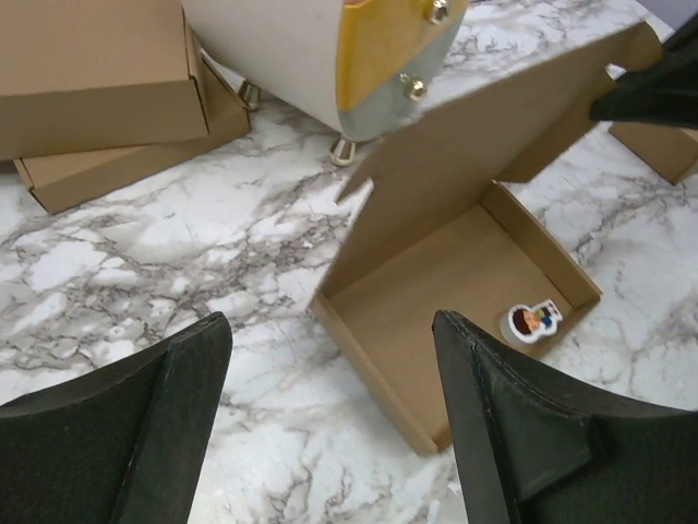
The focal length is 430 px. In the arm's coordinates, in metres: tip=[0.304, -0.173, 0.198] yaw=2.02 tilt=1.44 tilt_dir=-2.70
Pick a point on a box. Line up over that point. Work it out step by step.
Box: at (100, 73)
Spot straight below the gripper: (321, 432)
Error right in the picture ≈ -0.183 m
Error up in the picture ≈ 0.244 m
Picture right, in the arm's axes = (cos(yaw), sin(yaw)) = (cos(2.02), sin(2.02)) = (-0.434, 0.901)
Picture up, in the arm's axes = (-sin(yaw), cos(yaw)) = (-0.901, -0.434)
Move = error right × picture right + error up × picture up = -0.183 × (-0.434, 0.901) + 0.244 × (-0.901, -0.434) = (-0.140, -0.271) m
Goal = tip + move = (0.304, -0.173) + (-0.140, -0.271) = (0.164, -0.444) m
Length of the move = √((-0.140)² + (-0.271)²) = 0.305 m
Lined up to begin with (within 0.02 m)? 0.305 ≥ 0.02, so no
